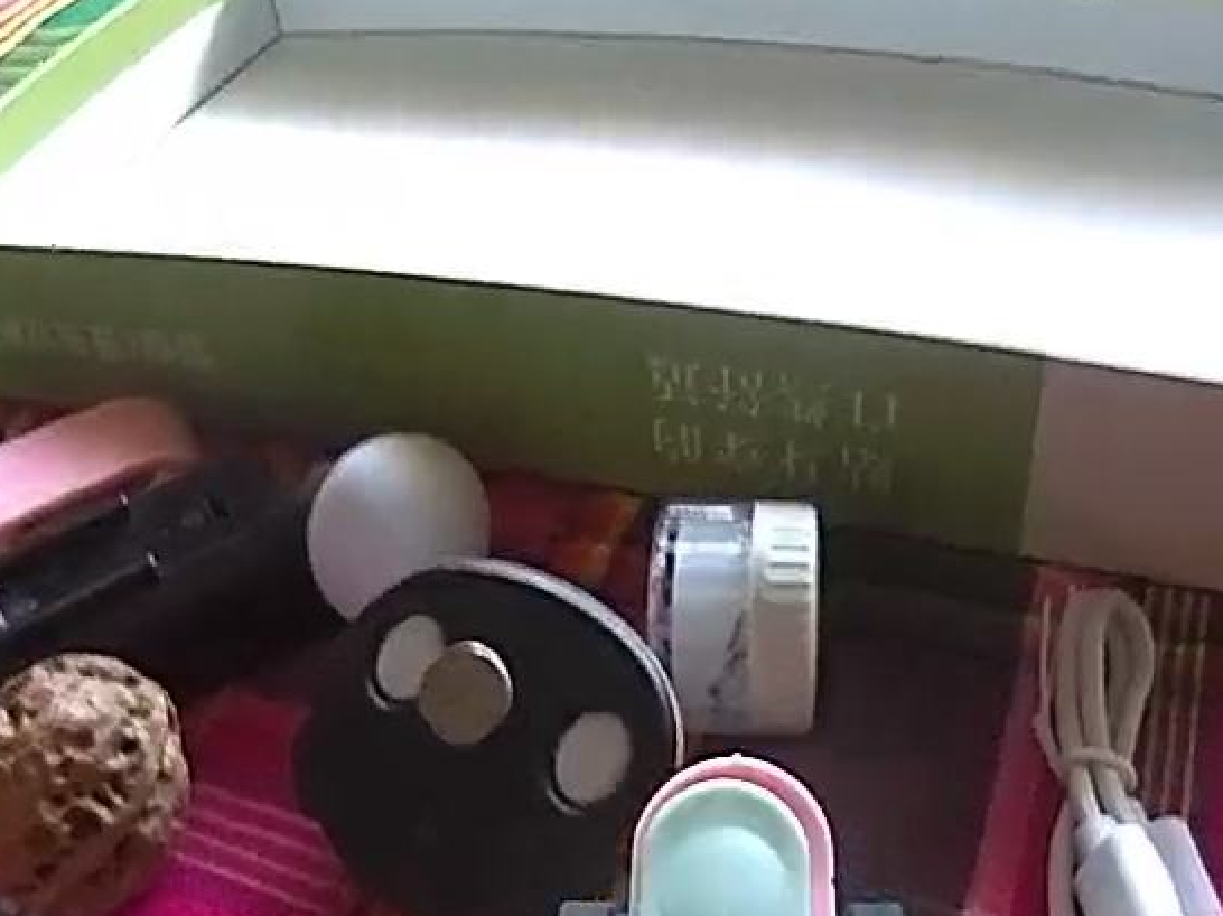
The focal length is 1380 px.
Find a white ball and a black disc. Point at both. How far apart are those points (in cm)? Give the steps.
White ball: at (393, 507), depth ≈ 17.1 cm
Black disc: at (493, 728), depth ≈ 15.1 cm
Gap across the image ≈ 3.1 cm
Depth gap = 17.1 - 15.1 = 2.0 cm
Straight-line distance = √(gap across the image² + depth gap²) = √(3.1² + 2.0²) = 3.7 cm
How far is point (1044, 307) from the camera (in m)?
0.22
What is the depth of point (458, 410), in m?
0.20
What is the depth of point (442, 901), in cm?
14.9
